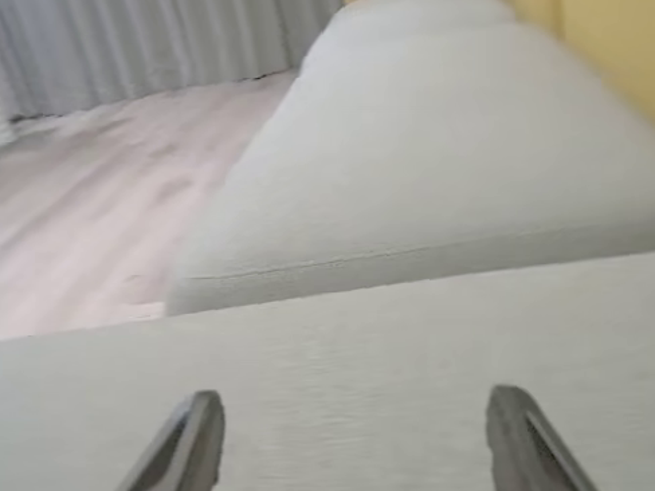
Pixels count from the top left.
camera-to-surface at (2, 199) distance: 2.48 metres
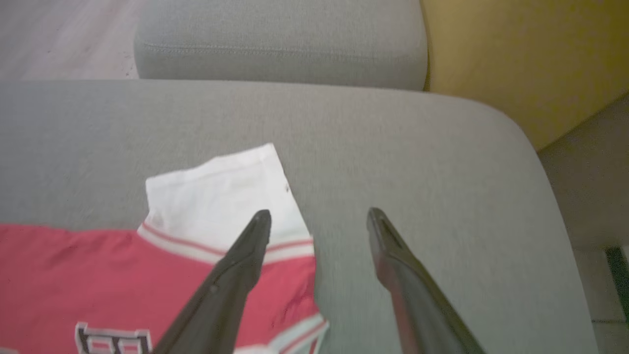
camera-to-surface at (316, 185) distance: 0.26 metres
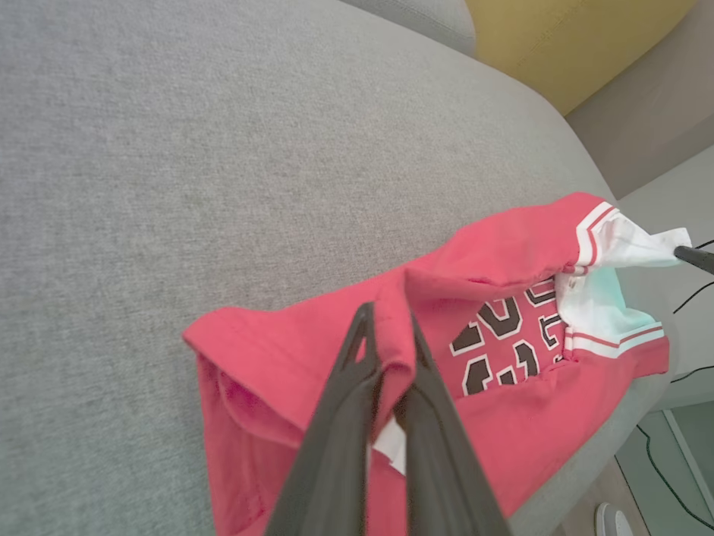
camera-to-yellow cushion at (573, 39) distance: 0.75 metres
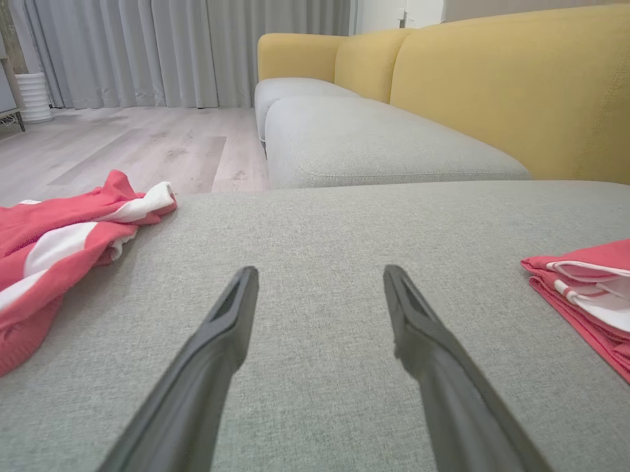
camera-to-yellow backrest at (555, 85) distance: 0.71 metres
